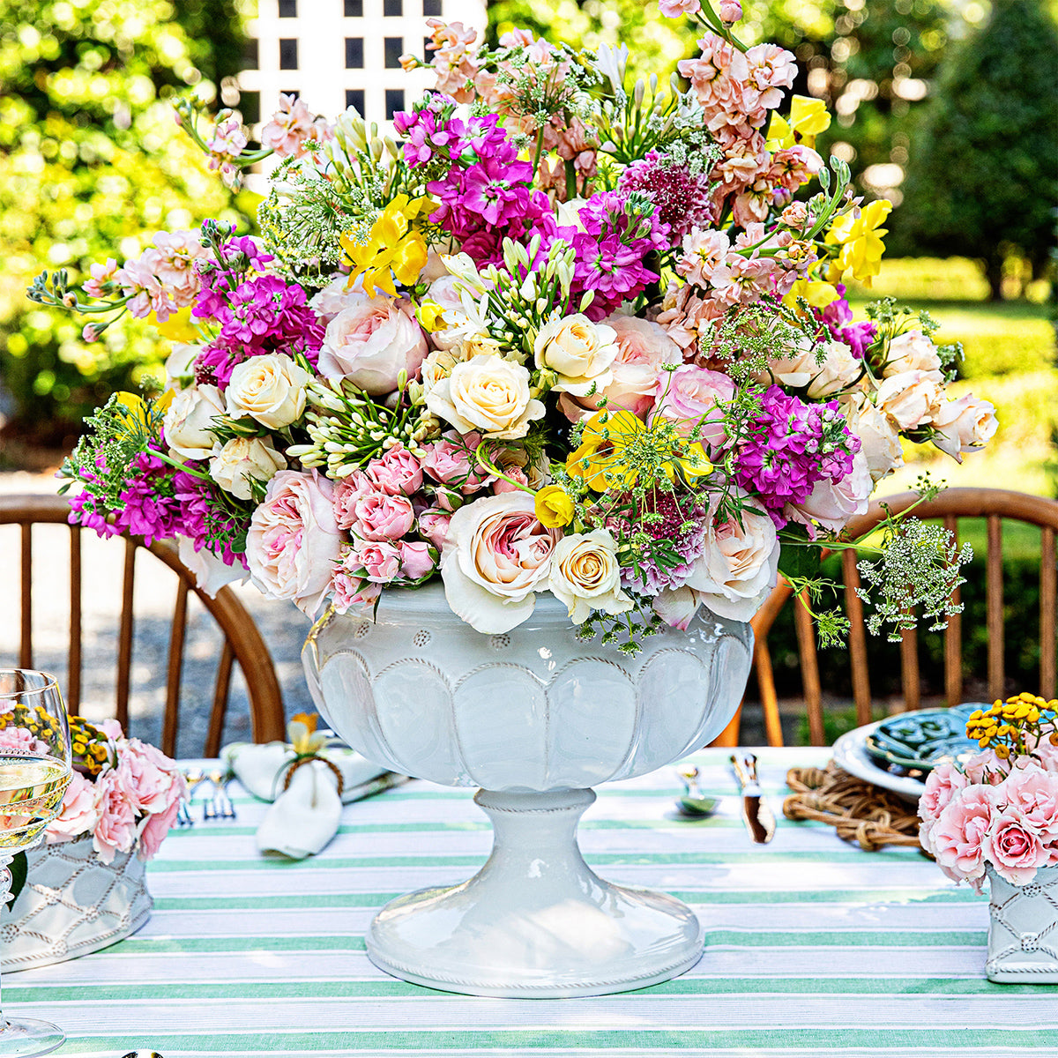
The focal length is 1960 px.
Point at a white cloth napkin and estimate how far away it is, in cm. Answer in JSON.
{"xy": [303, 793], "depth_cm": 180.5}
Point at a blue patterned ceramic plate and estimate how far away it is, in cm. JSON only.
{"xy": [922, 737], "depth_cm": 179.5}
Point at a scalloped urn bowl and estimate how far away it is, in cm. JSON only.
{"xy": [527, 781], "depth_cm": 149.9}
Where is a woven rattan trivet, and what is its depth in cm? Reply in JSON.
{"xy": [851, 808], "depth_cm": 179.7}
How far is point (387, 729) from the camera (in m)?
1.503
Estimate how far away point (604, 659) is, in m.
1.466
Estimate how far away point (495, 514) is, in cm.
140.9
